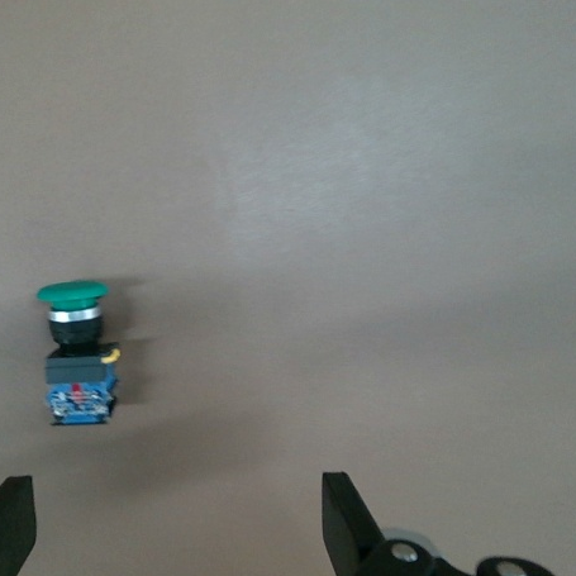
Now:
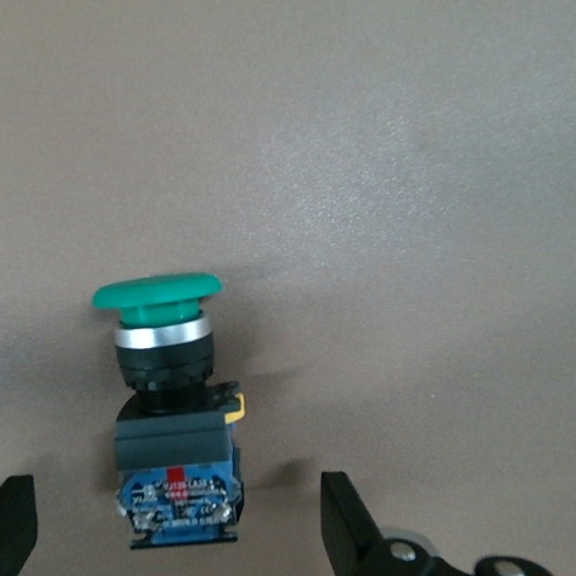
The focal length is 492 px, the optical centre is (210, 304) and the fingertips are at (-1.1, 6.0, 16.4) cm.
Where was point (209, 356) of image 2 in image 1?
[98, 327]
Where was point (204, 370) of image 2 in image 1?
[95, 334]
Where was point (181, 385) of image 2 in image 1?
[80, 342]
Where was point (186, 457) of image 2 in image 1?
[82, 379]
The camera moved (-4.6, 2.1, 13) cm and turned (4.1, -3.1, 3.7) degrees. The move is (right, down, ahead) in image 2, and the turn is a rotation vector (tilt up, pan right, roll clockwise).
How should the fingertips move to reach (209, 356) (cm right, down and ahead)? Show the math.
In image 1: (98, 327)
Lens distortion: small
With the camera's turn undone = (98, 327) rotated by (-4.1, 3.1, -3.7) degrees = (128, 368)
Parallax in x = 128 - 209 = -81 px
Pixels from centre = 128 - 210 = -82 px
Depth = (focal length · move right - pixels from centre · move ahead) / parallax = (492 · (-4.6) - (-82) · 13) / (-81) = (-2263.2 - (-1066)) / (-81) = -1197.2 / (-81) = 14.8 cm
Right of the camera = (x - centre x) · depth / focal length = (209 - 210) · 14.8 / 492 = 0.0 cm
Down from the camera = (y - centre y) · depth / focal length = (356 - 304) · 14.8 / 492 = 1.6 cm
Offset = (right, down, depth) - fingertips = (0.0, 1.6, 14.8) - (-1.1, 6.0, 16.4) = (1.1, -4.4, -1.6) cm
Between the fingers? no
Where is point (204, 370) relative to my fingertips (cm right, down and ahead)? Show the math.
In image 1: (95, 334)
Lens distortion: small
With the camera's turn undone = (95, 334) rotated by (-4.1, 3.1, -3.7) degrees = (125, 376)
Parallax in x = 125 - 204 = -79 px
Pixels from centre = 125 - 210 = -85 px
Depth = (focal length · move right - pixels from centre · move ahead) / parallax = (492 · (-4.6) - (-85) · 13) / (-79) = (-2263.2 - (-1105)) / (-79) = -1158.2 / (-79) = 14.7 cm
Right of the camera = (x - centre x) · depth / focal length = (204 - 210) · 14.7 / 492 = -0.2 cm
Down from the camera = (y - centre y) · depth / focal length = (370 - 304) · 14.7 / 492 = 2.0 cm
Offset = (right, down, depth) - fingertips = (-0.2, 2.0, 14.7) - (-1.1, 6.0, 16.4) = (0.9, -4.0, -1.7) cm
Between the fingers? no
